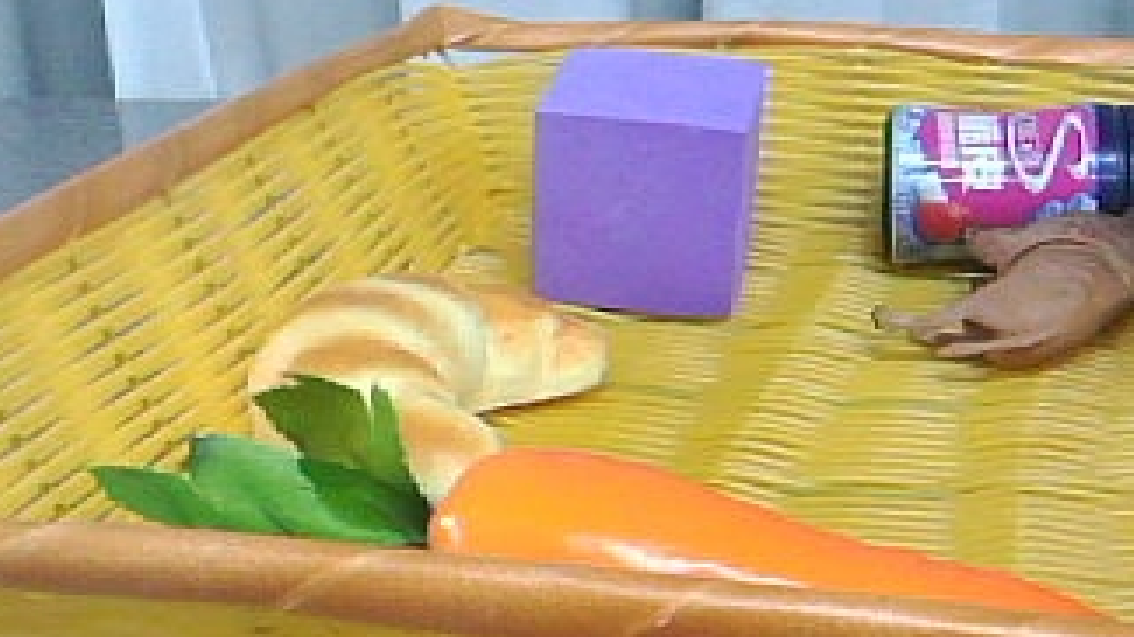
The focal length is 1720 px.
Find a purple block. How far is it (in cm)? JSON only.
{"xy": [642, 204], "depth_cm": 47.8}
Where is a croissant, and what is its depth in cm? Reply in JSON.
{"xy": [456, 351], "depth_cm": 40.3}
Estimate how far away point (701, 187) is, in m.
0.474
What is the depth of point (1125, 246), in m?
0.455
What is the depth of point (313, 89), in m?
0.491
